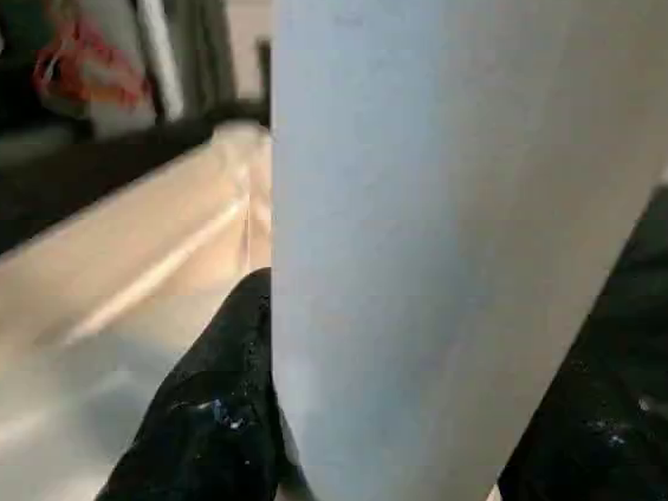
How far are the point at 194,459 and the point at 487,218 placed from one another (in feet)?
0.15

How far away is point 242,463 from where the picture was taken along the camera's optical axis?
2.53 inches

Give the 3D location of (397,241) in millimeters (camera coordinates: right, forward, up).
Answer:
(7, 49, 1)

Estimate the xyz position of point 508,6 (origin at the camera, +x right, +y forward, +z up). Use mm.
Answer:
(13, 36, 19)

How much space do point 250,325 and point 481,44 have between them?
5.6 cm

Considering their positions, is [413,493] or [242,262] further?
[242,262]

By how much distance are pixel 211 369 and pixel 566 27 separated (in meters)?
0.06

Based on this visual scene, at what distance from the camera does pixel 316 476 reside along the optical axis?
0.07 m

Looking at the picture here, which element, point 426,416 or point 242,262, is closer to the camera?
point 426,416

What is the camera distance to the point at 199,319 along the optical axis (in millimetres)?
264

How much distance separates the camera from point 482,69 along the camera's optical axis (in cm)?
3.9

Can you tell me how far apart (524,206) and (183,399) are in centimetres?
5.0

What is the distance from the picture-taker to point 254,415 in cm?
6.5

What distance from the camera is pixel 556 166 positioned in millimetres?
43

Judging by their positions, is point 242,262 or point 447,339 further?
point 242,262

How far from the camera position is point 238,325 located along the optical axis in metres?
0.08

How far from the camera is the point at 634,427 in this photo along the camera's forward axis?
0.06 m

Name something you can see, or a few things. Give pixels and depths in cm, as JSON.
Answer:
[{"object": "leg", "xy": [439, 210], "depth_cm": 4.6}]
